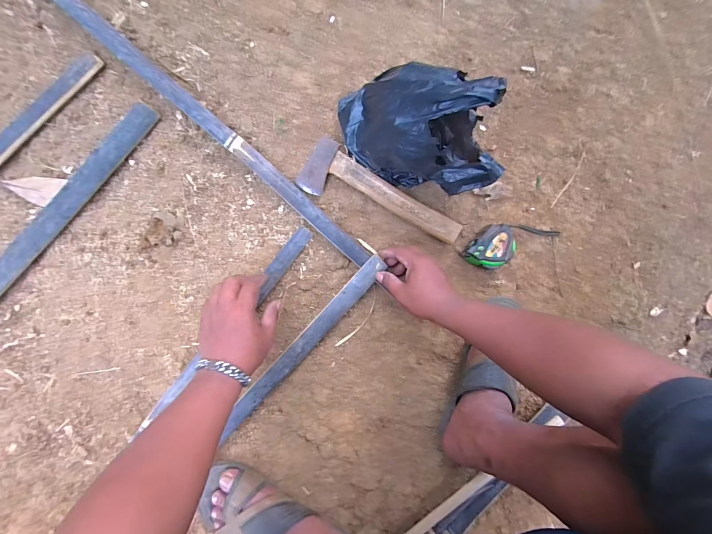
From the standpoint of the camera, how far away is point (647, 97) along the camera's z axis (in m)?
0.60

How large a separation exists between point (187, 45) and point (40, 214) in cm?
32.4

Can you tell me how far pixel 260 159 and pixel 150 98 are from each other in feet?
0.60

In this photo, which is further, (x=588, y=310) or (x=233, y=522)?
(x=588, y=310)

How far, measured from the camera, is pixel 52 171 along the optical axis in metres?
0.45

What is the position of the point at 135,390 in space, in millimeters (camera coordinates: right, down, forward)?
(-339, 190, 481)

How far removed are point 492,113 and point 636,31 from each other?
1.087ft

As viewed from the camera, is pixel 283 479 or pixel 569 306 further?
pixel 569 306

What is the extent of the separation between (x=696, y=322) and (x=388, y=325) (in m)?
0.70

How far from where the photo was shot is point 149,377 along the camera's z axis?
482mm

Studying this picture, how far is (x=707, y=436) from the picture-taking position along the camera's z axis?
0.607ft

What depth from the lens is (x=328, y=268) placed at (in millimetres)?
517

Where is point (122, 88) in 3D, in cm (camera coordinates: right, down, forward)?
(-34.7, -26.5, 46.4)

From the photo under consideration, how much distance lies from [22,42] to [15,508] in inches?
26.37

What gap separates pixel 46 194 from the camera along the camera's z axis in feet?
1.47

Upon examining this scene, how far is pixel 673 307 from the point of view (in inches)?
25.74

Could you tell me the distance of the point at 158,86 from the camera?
1.483 ft

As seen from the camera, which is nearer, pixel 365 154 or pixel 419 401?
pixel 365 154

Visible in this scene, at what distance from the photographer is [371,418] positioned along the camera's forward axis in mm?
531

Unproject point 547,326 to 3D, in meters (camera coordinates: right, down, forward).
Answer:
(0.193, 0.060, 0.315)

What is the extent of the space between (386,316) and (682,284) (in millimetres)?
632
